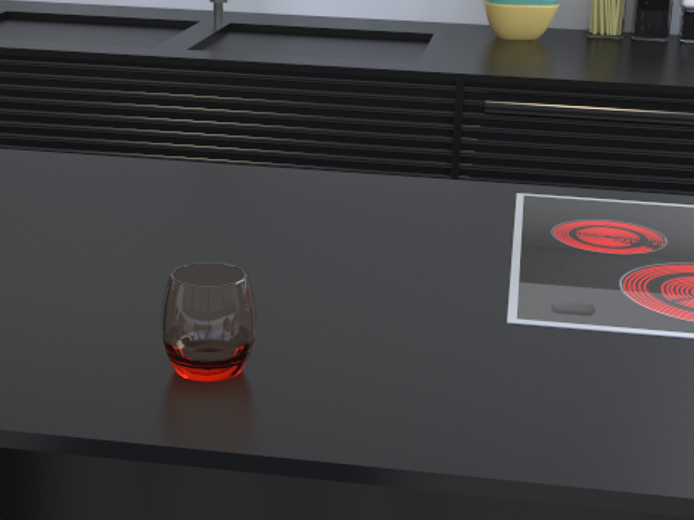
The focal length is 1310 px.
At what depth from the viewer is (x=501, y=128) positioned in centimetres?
304

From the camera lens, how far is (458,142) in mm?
3054

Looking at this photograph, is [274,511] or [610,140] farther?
[610,140]

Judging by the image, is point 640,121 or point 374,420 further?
point 640,121

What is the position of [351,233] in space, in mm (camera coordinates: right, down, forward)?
(6, -37, 1811)

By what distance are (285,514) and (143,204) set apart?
1.87 ft

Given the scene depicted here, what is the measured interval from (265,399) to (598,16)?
2.53 metres

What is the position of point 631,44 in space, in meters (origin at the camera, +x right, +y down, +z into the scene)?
(0.76, -0.57, 3.49)

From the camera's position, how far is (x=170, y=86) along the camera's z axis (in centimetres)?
312

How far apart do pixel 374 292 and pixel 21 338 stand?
0.43 meters

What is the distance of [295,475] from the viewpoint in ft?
3.84

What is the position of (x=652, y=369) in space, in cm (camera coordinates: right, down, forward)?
(32, 12, 139)

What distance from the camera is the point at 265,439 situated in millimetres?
1201

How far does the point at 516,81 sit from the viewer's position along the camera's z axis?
2992 mm

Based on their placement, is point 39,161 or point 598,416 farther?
point 39,161

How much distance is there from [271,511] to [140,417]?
0.37m

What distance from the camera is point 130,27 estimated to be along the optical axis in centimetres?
362

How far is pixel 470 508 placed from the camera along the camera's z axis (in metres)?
1.52

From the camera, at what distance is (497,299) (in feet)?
5.17

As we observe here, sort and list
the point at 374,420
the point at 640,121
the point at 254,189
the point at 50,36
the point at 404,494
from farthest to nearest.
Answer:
the point at 50,36 → the point at 640,121 → the point at 254,189 → the point at 404,494 → the point at 374,420

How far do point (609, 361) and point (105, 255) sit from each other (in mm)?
665

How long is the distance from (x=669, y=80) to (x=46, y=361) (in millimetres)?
2028

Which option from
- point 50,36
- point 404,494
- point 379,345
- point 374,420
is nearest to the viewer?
point 374,420
